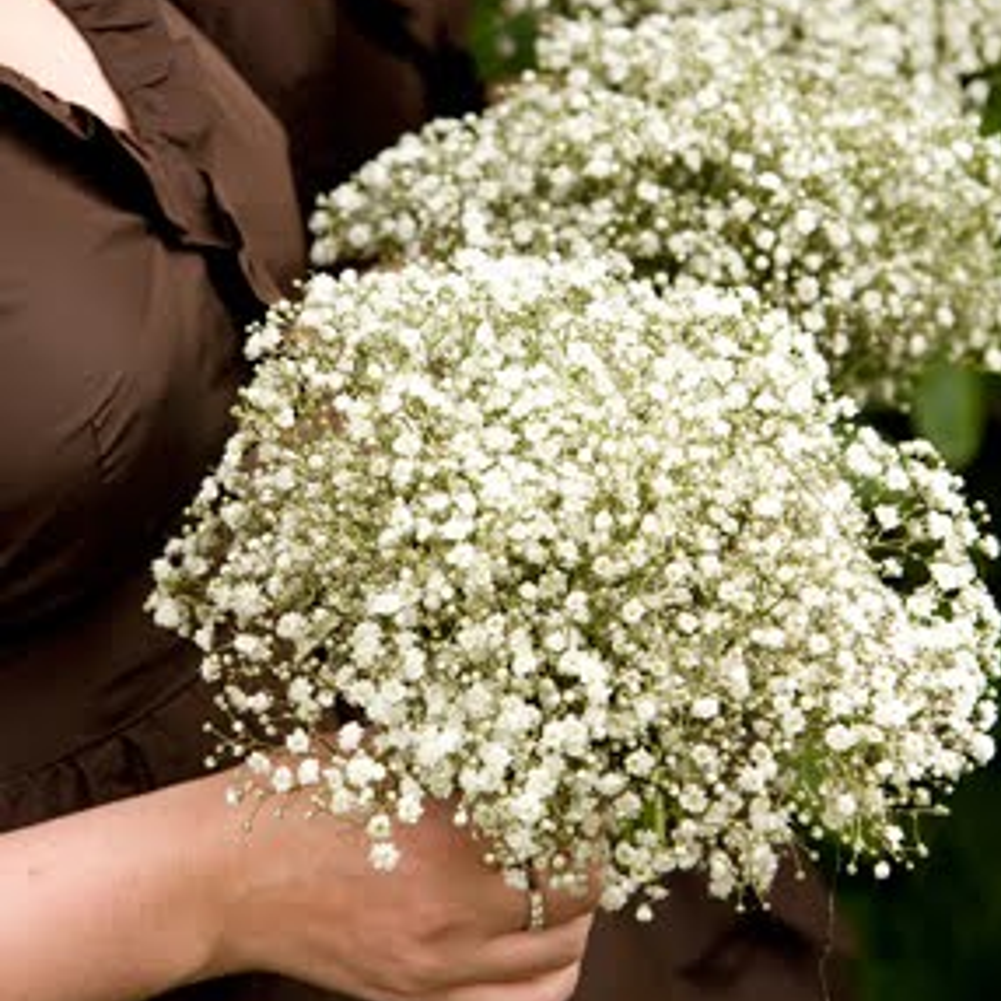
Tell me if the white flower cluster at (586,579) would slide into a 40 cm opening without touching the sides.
Yes.
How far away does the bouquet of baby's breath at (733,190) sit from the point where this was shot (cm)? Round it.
About 128 cm.
